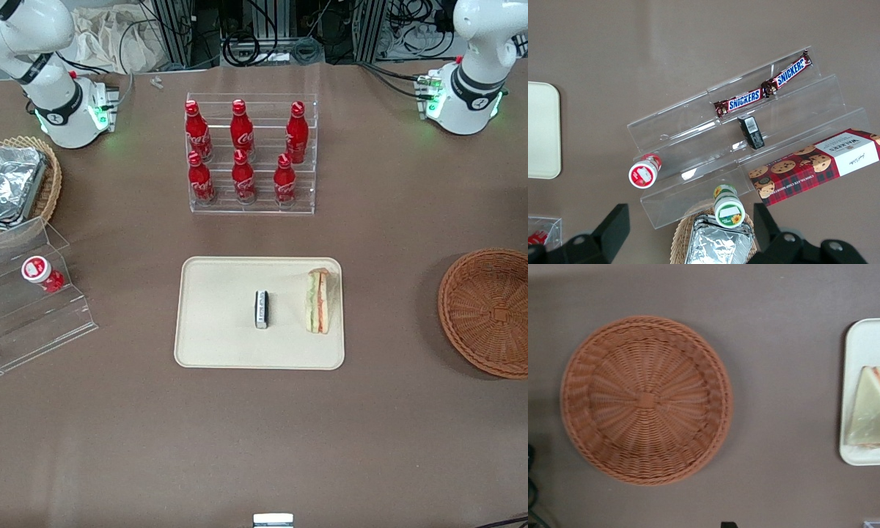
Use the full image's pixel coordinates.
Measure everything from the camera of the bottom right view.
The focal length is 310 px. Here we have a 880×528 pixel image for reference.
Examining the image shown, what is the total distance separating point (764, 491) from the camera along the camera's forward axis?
61.4 centimetres

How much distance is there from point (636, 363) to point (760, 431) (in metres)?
0.261

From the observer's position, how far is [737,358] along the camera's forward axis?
1.867 ft

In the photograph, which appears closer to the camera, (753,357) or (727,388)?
(727,388)

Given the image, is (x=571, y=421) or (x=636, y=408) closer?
(x=571, y=421)

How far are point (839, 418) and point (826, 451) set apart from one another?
66 mm

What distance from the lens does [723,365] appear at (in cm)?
57.1

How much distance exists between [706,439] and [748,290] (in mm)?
268

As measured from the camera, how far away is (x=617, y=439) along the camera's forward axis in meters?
0.571

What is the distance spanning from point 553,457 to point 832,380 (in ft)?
1.787

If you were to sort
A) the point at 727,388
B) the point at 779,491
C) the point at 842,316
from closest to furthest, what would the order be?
the point at 727,388, the point at 842,316, the point at 779,491

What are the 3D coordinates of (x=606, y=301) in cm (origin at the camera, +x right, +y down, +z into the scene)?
(-17.3, -16.8, 54.4)

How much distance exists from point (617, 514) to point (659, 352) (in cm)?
33.6

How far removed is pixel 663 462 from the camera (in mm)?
566

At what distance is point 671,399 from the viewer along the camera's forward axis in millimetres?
567

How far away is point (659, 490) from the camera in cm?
60.7

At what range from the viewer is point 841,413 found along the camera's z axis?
0.593m

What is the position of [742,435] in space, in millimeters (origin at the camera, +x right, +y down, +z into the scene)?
(70, 74, 593)

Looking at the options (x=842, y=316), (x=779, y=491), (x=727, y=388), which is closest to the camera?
(x=727, y=388)

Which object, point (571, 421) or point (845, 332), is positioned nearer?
point (571, 421)

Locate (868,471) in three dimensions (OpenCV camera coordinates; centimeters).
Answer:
(30.6, 14.2, 61.3)

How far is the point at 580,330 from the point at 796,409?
0.418m

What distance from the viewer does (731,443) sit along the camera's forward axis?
59.5cm
